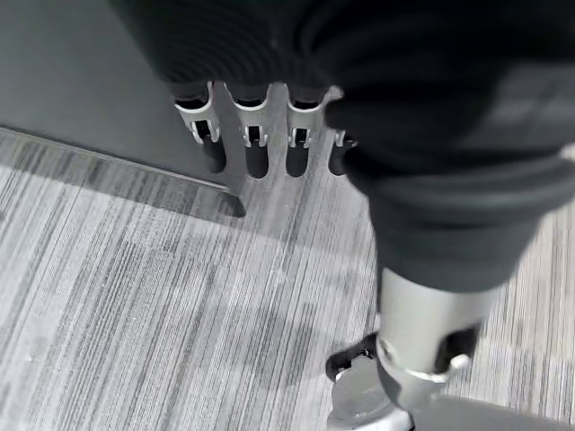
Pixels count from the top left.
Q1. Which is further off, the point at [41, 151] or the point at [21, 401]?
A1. point at [41, 151]

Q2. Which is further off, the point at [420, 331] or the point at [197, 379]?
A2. point at [197, 379]

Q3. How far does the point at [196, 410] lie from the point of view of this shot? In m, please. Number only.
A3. 0.521

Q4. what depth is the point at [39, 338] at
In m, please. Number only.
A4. 0.520

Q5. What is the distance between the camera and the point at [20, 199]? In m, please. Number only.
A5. 0.570

